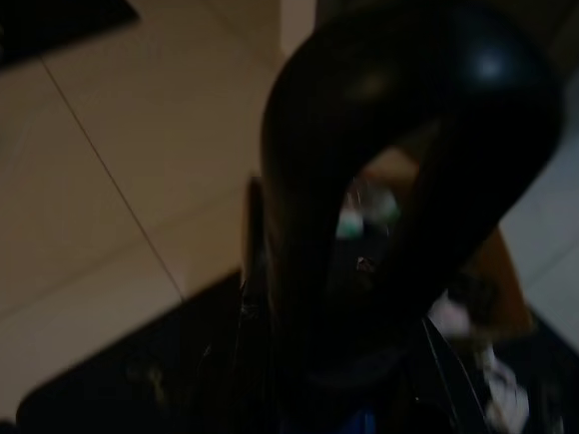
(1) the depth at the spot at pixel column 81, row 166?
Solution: Close to 862mm.
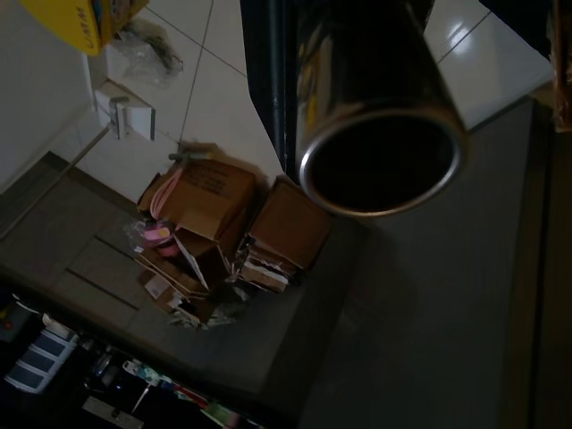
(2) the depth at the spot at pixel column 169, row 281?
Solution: Close to 1319mm.
